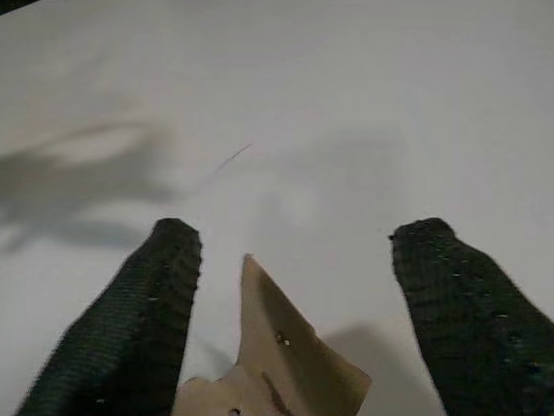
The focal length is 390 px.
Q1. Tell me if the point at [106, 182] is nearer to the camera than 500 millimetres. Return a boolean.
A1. True

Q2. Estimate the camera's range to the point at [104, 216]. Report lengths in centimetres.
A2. 24.8 centimetres

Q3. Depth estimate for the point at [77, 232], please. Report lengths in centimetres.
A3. 24.1 centimetres

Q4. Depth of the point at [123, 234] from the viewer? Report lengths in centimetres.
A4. 23.2 centimetres

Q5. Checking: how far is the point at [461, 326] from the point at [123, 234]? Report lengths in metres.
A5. 0.203 metres

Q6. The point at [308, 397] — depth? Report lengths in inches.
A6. 4.7 inches

